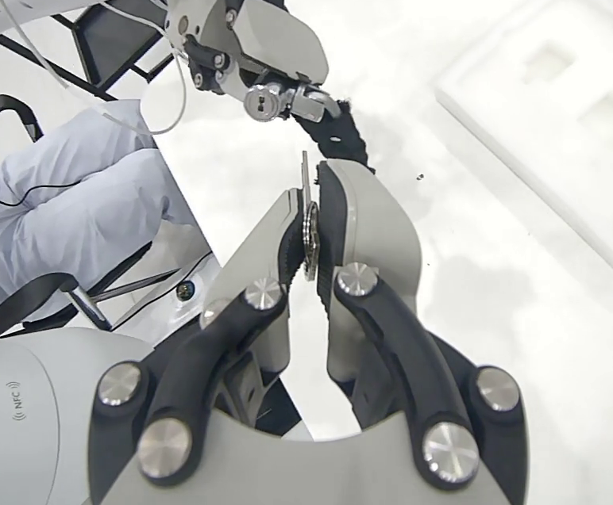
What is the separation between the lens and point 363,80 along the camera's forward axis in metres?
0.501

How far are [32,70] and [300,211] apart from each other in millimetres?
2575

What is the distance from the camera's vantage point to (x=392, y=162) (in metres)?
0.475

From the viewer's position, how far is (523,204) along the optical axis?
16.15 inches

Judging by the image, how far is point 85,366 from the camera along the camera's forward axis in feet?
1.506

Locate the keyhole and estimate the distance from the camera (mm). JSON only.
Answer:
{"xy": [261, 105], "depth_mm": 179}

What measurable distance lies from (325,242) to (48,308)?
36.92 inches

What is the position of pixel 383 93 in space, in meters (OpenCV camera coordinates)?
(0.105, -0.218, 0.487)

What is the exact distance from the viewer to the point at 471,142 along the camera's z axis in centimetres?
43.7

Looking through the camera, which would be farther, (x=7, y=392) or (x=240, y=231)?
(x=240, y=231)

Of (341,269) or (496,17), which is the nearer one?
(341,269)

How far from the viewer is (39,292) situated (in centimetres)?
70.5

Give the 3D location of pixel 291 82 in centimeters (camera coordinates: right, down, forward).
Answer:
(-0.9, -8.8, 18.6)

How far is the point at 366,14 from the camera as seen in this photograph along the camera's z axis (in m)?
0.507

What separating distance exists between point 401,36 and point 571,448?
1.722 ft

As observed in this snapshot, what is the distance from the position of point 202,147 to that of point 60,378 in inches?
14.19

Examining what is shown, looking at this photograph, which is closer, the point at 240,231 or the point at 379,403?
the point at 379,403

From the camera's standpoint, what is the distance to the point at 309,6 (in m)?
0.549

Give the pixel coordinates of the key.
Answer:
[304,181]
